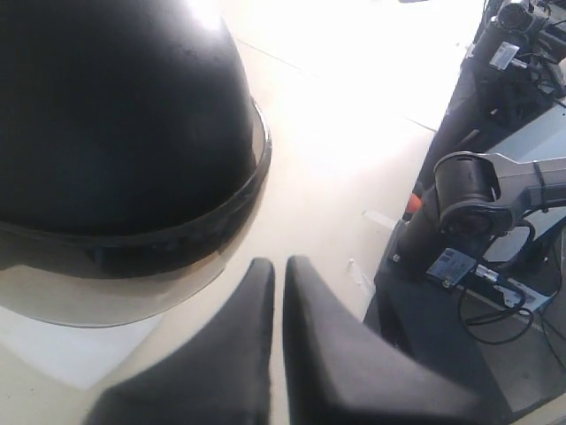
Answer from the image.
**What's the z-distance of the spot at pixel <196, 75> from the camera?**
0.225m.

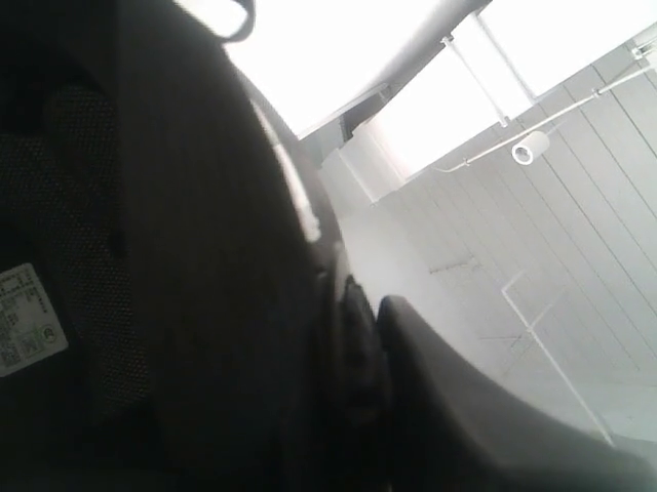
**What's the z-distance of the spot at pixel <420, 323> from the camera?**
0.102m.

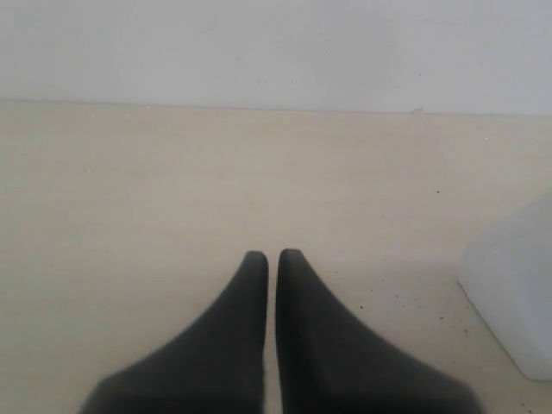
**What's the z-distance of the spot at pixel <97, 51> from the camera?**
0.607m.

